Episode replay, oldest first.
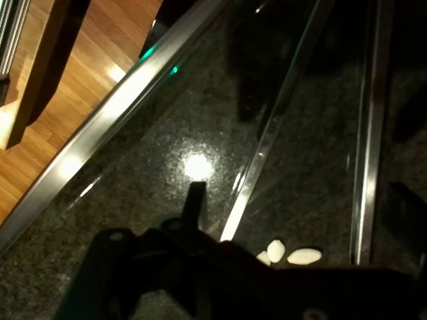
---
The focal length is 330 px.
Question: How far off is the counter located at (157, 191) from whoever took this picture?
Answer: About 0.230 metres.

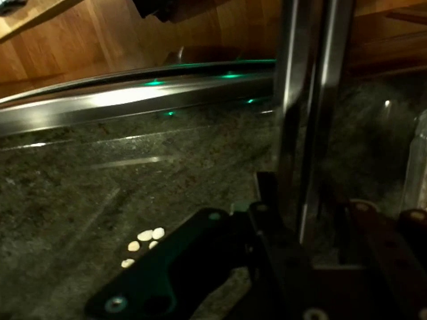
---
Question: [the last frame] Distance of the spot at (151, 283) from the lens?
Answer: About 0.089 metres from the camera.

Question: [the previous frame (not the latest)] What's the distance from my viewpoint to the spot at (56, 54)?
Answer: About 0.425 metres from the camera.

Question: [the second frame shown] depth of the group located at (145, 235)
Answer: I'd estimate 0.392 metres.

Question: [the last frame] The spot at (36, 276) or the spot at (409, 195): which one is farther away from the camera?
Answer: I think the spot at (36, 276).

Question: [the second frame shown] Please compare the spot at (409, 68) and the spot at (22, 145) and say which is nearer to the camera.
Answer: The spot at (409, 68), I think.

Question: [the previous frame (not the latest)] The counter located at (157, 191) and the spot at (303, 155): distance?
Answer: My estimate is 0.102 metres.

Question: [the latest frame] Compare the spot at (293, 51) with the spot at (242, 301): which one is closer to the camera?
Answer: The spot at (242, 301) is nearer the lens.

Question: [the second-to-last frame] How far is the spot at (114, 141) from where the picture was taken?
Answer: About 0.222 metres from the camera.

